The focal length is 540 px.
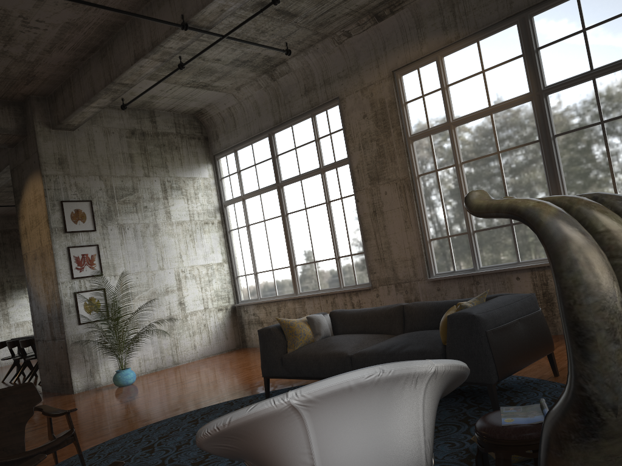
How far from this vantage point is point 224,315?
11695 millimetres

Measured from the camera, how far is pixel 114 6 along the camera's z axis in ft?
23.3

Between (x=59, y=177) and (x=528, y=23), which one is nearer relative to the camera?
(x=528, y=23)

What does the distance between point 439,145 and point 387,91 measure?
4.27ft

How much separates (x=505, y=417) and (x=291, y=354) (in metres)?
3.52

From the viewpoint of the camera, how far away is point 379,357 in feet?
16.6

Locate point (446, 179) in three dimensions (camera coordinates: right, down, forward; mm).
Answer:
(2062, -1076, 8216)

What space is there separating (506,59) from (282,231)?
521 centimetres

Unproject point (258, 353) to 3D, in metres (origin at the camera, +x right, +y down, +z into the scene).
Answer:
(-1.03, 2.01, 10.51)

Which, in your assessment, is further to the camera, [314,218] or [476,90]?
[314,218]

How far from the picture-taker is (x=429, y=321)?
5.60 m

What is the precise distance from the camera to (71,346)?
30.6 feet

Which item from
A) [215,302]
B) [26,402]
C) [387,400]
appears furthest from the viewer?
[215,302]

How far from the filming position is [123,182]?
10484 mm

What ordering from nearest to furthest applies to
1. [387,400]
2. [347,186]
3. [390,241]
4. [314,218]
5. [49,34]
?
[387,400] < [49,34] < [390,241] < [347,186] < [314,218]

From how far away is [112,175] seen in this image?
1034 centimetres

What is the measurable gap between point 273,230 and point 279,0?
5.32 metres

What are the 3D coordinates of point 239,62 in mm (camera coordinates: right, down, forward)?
(-1274, -3333, 9526)

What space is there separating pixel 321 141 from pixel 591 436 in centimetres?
905

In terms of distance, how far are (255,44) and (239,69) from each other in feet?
8.19

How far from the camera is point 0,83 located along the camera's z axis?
8806mm

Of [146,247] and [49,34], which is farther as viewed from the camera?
[146,247]

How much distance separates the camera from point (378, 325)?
6.09 m
